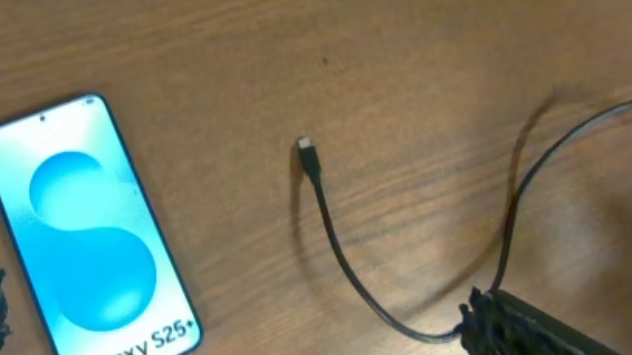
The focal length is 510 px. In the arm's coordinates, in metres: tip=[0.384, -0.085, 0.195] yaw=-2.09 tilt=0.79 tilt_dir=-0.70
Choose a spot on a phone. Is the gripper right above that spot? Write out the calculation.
Phone: at (107, 287)
Where the gripper would land: (176, 303)
Offset right in the picture ≈ -0.038 m
Offset up in the picture ≈ 0.007 m
Picture right, in the arm's axes = (cos(yaw), sin(yaw)) = (cos(-2.09), sin(-2.09)) = (-0.496, -0.868)
Picture up, in the arm's axes = (-sin(yaw), cos(yaw)) = (0.868, -0.496)
Move = offset right × picture right + offset up × picture up = -0.038 × (-0.496, -0.868) + 0.007 × (0.868, -0.496) = (0.025, 0.030) m
Target = tip + move = (0.384, -0.085) + (0.025, 0.030) = (0.409, -0.055) m
Length of the move = √(0.025² + 0.030²) = 0.039 m
Lined up (within 0.02 m)? 0.039 ≥ 0.02, so no
